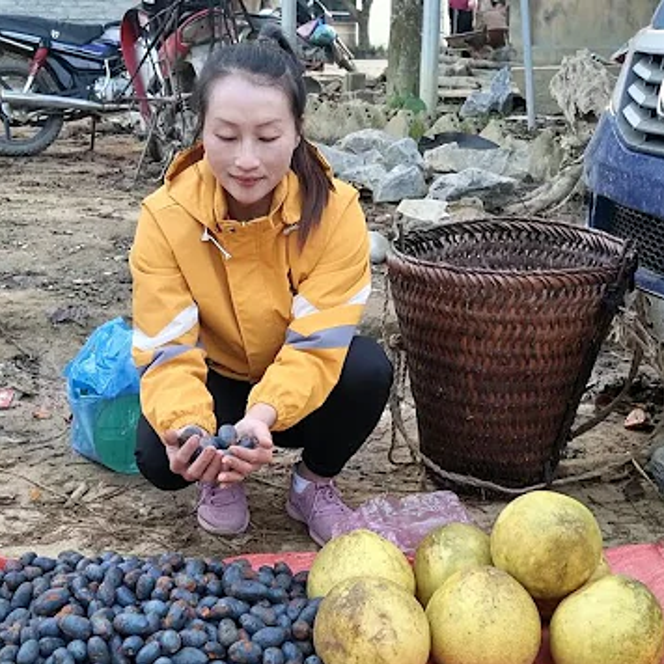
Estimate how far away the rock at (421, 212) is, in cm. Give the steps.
Edge pixels: (396, 207), (448, 213)
Real size ≈ 28.6 cm
Apparent size = √((448 - 396)² + (213 - 207)²) = 52 px
Focal length ≈ 1100 px
Depth = focal length · real size / apparent size = 1100 · 28.6 / 52 = 605.0 cm
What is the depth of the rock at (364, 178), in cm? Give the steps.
Edge pixels: (335, 171), (387, 171)
Real size ≈ 35.5 cm
Apparent size = 387 - 335 = 52 px
Depth = focal length · real size / apparent size = 1100 · 35.5 / 52 = 751.0 cm
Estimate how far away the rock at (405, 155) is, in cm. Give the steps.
Edge pixels: (382, 154), (421, 154)
Real size ≈ 28.4 cm
Apparent size = 421 - 382 = 39 px
Depth = focal length · real size / apparent size = 1100 · 28.4 / 39 = 801.0 cm
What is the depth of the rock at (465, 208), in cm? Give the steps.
Edge pixels: (446, 218), (489, 213)
Real size ≈ 25.7 cm
Apparent size = √((489 - 446)² + (218 - 213)²) = 43 px
Depth = focal length · real size / apparent size = 1100 · 25.7 / 43 = 657.4 cm
